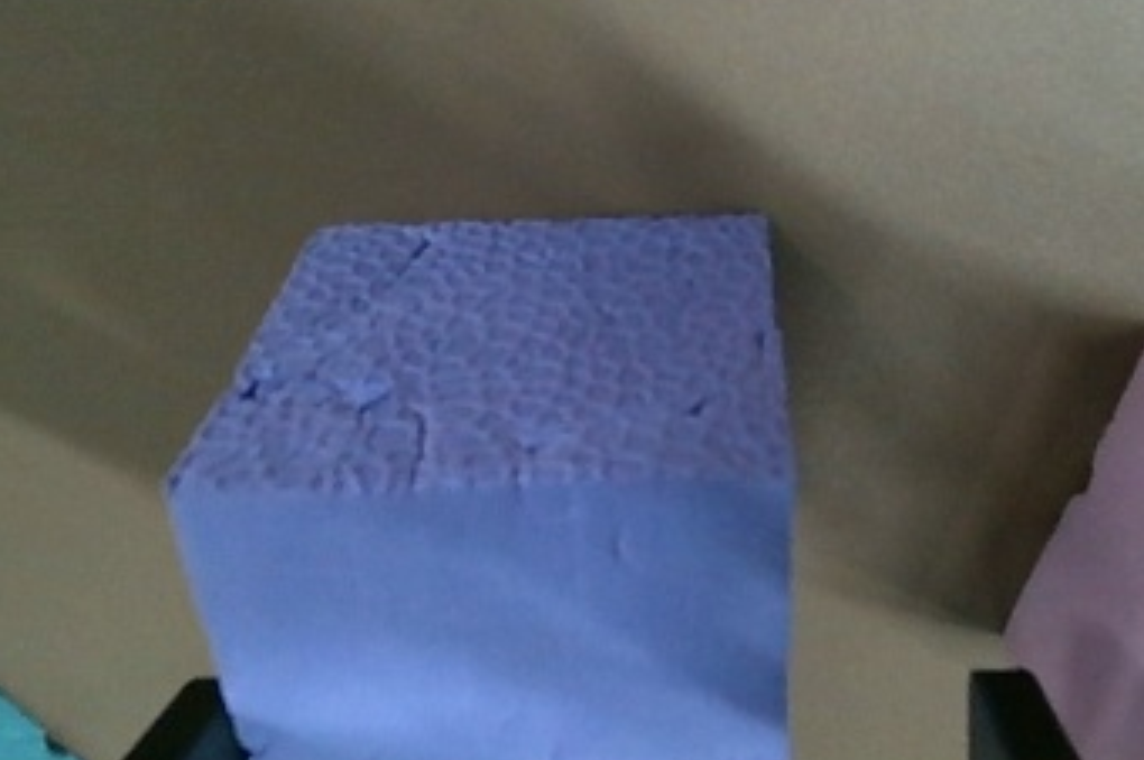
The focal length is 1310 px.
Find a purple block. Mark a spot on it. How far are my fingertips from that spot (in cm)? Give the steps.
Where the fingertips would meet: at (615, 697), depth ≈ 16.4 cm
Purple block: at (499, 556), depth ≈ 12.6 cm
Forward = object depth − fingertip depth = 12.6 − 16.4 = -3.8 cm
Right of the fingertips ≈ -0.9 cm
Down from the fingertips ≈ -2.7 cm
Distance = √(forward² + right² + down²) = √((-3.8)² + (-0.9)² + (-2.7)²) = 4.7 cm
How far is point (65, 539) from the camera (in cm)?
19.9
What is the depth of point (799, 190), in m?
0.17
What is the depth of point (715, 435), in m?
0.13
